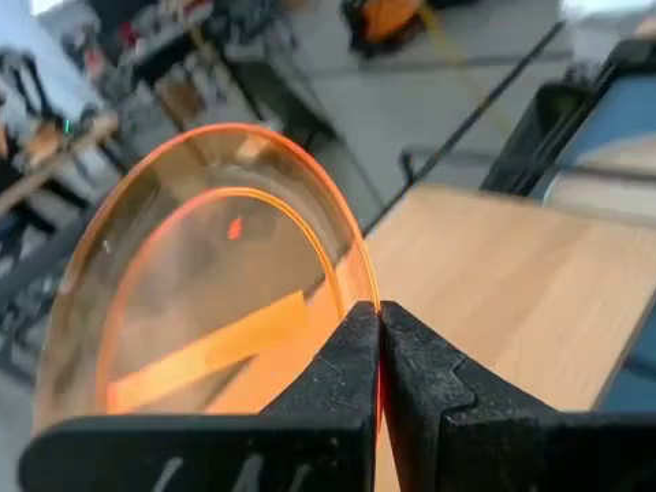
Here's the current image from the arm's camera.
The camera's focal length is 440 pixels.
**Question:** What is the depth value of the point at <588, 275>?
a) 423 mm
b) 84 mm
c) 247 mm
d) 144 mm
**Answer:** c

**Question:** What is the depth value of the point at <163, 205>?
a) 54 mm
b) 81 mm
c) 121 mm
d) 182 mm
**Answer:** d

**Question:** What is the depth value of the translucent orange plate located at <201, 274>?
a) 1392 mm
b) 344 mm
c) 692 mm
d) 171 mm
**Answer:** d

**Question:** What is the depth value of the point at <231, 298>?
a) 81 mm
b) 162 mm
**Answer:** b

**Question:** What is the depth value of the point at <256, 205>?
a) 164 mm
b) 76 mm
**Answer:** a

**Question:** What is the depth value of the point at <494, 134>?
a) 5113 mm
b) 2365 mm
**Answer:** b

